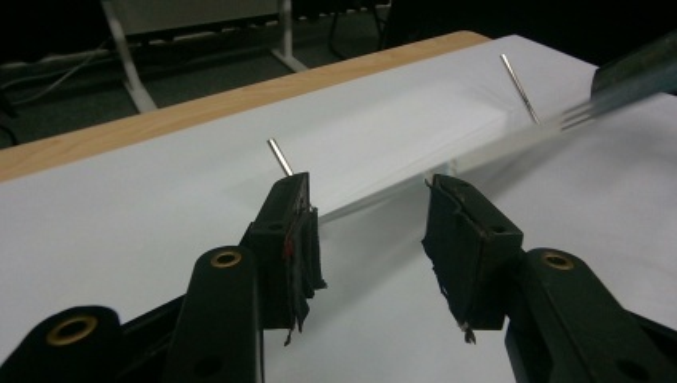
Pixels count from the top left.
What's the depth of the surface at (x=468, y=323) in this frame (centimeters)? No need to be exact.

8 cm

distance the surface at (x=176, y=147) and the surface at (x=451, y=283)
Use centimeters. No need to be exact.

29 cm

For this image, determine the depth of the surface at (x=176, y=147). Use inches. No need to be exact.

12 in

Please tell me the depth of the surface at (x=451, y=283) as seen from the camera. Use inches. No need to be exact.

3 in

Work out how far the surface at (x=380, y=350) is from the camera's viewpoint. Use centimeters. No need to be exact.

19 cm

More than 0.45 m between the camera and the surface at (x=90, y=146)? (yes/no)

No

